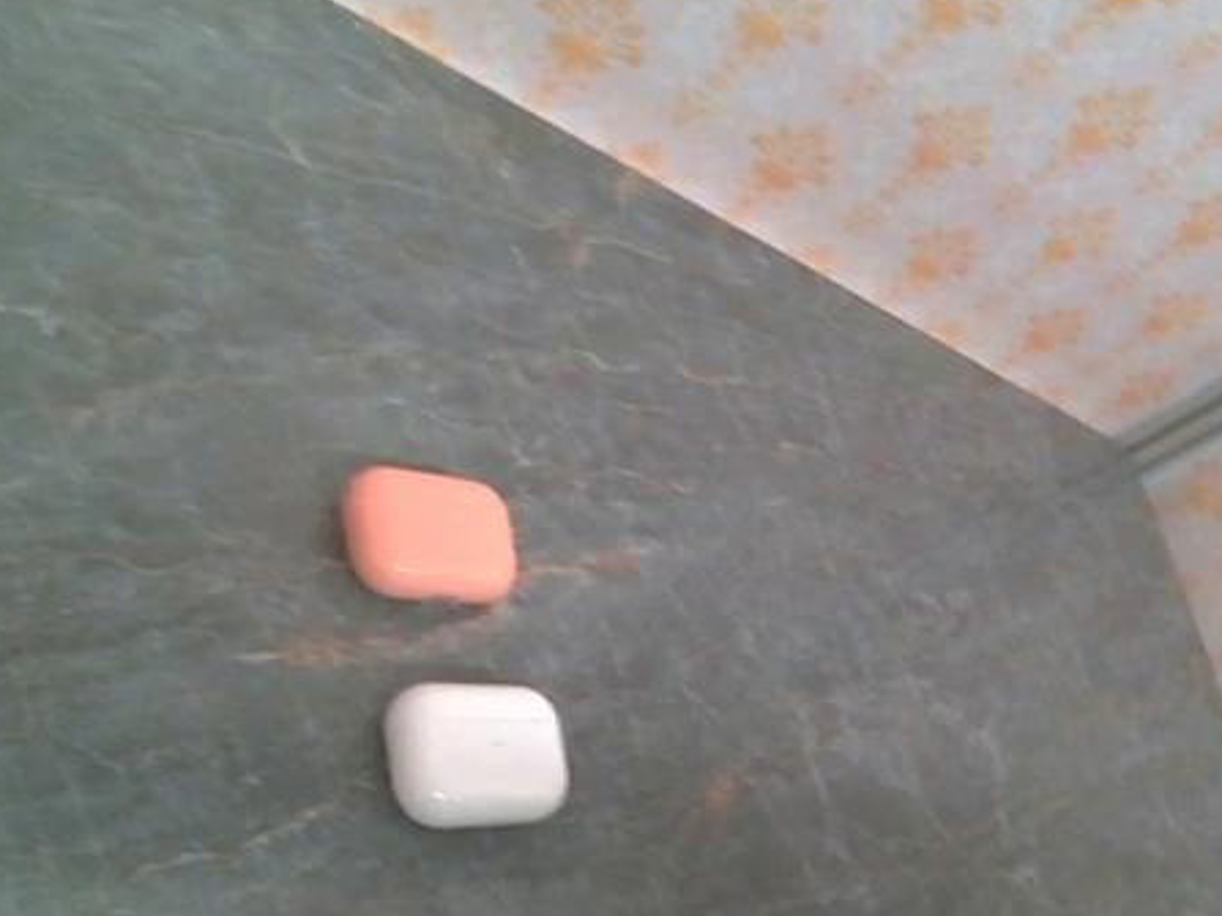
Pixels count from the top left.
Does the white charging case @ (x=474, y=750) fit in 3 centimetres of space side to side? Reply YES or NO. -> NO
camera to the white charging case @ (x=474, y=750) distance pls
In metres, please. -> 0.327
